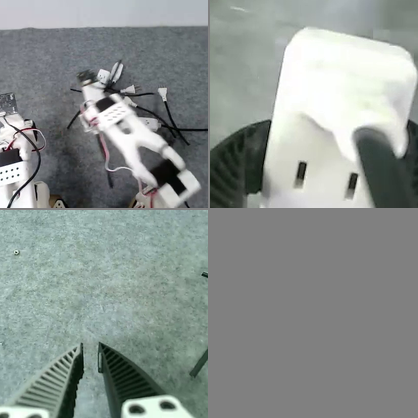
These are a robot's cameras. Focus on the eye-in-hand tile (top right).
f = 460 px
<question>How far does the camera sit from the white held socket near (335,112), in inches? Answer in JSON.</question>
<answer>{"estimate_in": 4.2}</answer>
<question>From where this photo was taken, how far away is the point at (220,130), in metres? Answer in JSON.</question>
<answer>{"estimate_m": 0.171}</answer>
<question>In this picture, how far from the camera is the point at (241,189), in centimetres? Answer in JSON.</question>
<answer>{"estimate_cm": 10.2}</answer>
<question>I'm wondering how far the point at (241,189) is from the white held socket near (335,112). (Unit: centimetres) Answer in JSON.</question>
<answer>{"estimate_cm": 2.6}</answer>
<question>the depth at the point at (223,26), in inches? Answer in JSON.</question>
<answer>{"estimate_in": 6.3}</answer>
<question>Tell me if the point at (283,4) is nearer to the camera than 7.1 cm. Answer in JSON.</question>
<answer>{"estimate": false}</answer>
